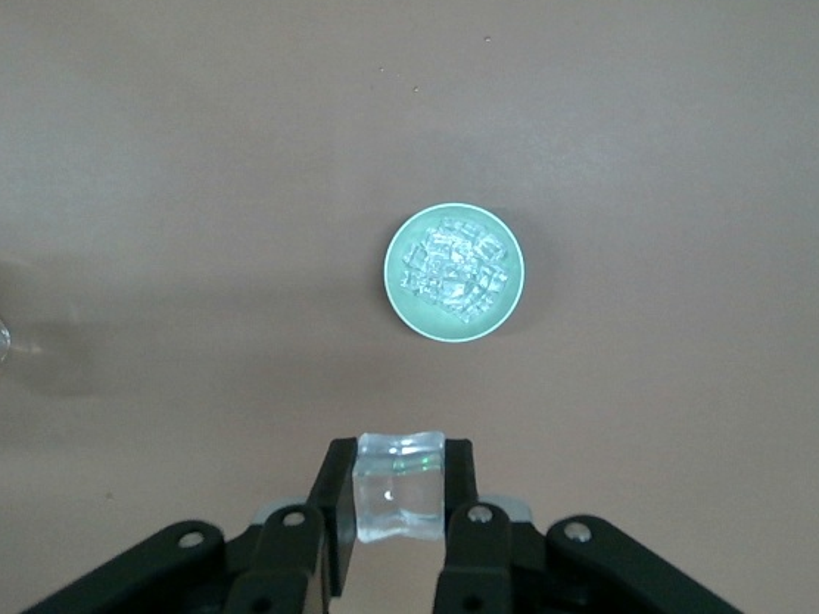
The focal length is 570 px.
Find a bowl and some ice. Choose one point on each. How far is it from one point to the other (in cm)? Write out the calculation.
Bowl: pixel (426, 318), depth ≈ 57.5 cm
Ice: pixel (399, 467), depth ≈ 14.5 cm
Gap in the image plane ≈ 0.4 cm
Depth gap = 57.5 − 14.5 = 43.0 cm
Straight-line distance = √(gap in the image plane² + depth gap²) = √(0.4² + 43.0²) = 43.0 cm
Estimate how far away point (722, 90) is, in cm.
57.3
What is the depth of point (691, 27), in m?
0.57
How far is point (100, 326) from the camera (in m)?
0.61
